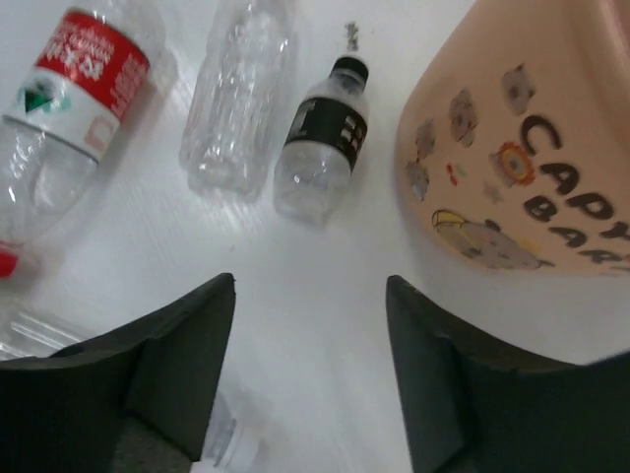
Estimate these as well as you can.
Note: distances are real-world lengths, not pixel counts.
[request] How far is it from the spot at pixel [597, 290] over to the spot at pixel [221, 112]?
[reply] 398mm.
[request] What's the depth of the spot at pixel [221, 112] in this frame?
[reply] 334mm.
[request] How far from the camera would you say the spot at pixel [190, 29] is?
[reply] 340mm.
